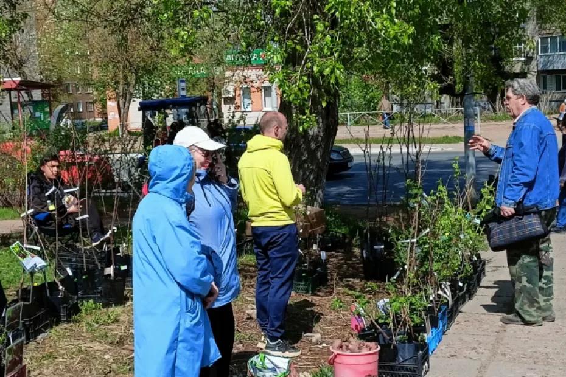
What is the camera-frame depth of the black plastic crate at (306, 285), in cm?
722.7
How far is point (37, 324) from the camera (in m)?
6.004
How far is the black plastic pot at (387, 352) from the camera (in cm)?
472.3
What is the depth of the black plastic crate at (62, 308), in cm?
628.5
